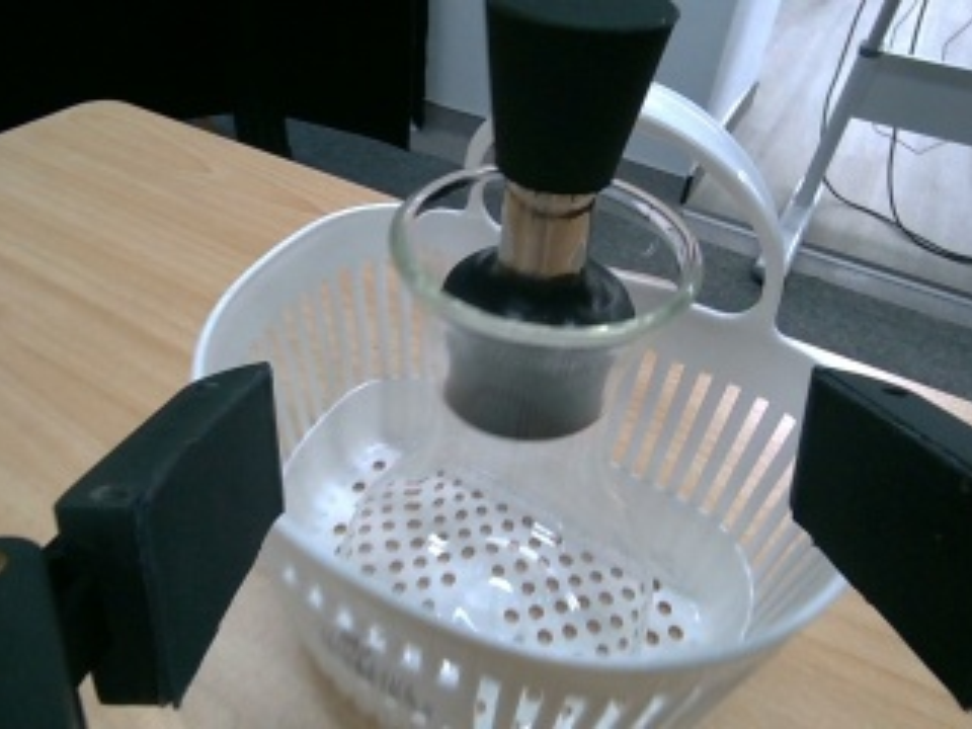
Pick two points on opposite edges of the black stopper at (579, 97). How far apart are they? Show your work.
Physical size ~ 2.1 cm
Edge pixels: (493, 97), (642, 97)
Size in the image = 642 - 493 = 149 px
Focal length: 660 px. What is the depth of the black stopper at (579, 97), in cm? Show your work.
Depth = focal length * physical size / size in the image = 660 * 2.1 / 149 = 9.3 cm
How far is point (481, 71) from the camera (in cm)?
174.6
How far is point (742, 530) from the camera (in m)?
0.194
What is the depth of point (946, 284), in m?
1.489
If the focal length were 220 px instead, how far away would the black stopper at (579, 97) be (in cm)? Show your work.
Depth = focal length * physical size / size in the image = 220 * 2.1 / 149 = 3.1 cm
